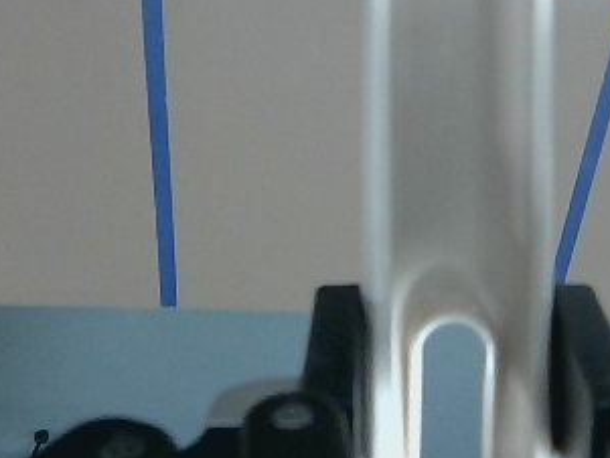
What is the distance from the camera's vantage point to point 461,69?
5.91 inches

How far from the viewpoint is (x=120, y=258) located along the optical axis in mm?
551

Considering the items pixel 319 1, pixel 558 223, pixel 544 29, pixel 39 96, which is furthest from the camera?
pixel 558 223

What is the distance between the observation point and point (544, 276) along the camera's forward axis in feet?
0.496

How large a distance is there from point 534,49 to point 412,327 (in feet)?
0.162

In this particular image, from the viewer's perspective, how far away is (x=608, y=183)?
1.708ft

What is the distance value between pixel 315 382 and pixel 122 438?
0.027 m

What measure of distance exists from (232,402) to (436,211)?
0.169ft

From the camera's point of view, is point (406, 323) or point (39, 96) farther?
point (39, 96)

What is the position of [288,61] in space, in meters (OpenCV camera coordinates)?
(-0.008, -0.085, 0.476)

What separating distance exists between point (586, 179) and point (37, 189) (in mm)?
304

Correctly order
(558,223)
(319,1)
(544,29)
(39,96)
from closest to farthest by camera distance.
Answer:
(544,29)
(319,1)
(39,96)
(558,223)

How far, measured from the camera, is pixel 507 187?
15.1 cm

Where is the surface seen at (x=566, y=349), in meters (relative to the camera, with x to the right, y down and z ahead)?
(0.037, 0.017, 0.134)

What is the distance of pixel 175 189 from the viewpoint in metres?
0.523

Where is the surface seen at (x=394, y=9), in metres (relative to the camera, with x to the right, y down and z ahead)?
(0.014, -0.036, 0.150)

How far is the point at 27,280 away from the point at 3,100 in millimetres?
119

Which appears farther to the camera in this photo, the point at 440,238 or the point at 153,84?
the point at 153,84

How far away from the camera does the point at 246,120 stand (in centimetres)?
49.6

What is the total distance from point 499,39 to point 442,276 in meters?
0.040

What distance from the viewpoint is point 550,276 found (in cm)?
15.2

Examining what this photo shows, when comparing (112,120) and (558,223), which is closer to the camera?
(112,120)

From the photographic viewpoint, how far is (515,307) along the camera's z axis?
0.499 ft
